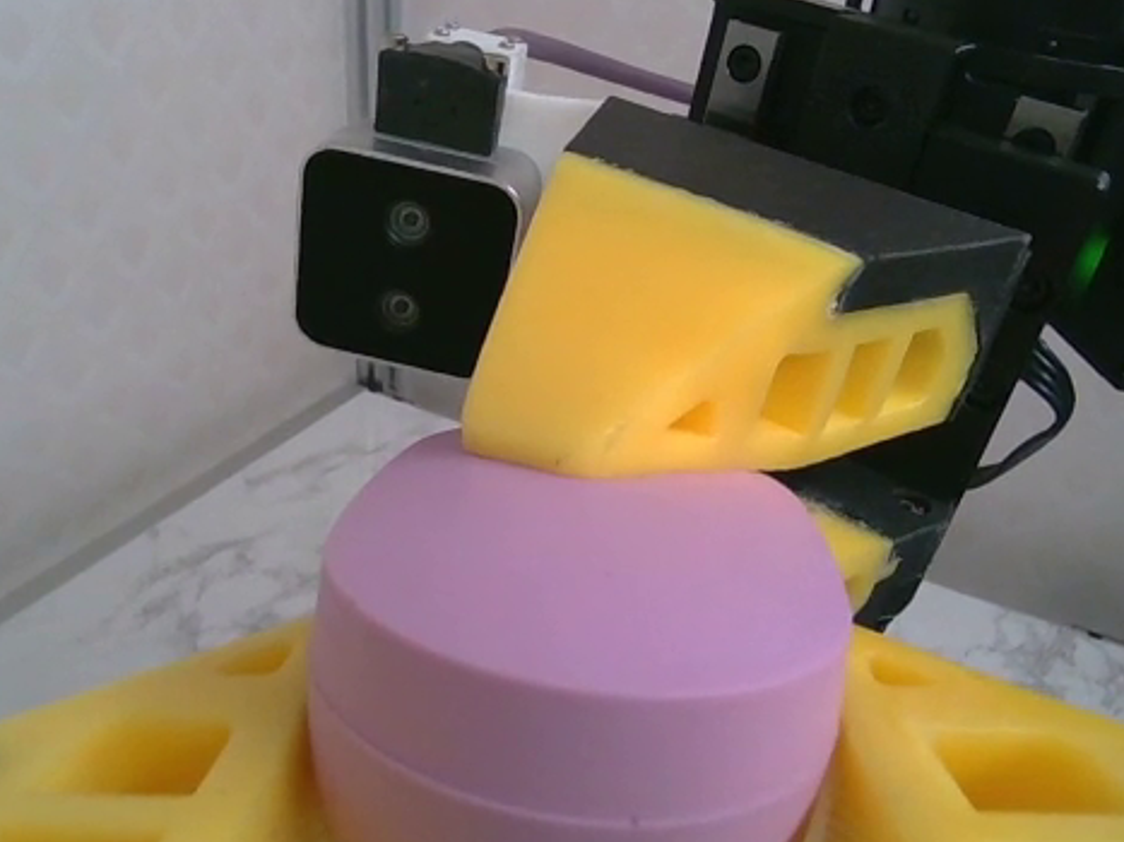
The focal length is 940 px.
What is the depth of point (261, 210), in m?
0.74
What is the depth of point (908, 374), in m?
0.11
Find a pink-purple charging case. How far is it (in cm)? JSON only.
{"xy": [578, 694], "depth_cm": 5.7}
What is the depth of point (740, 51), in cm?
15.0
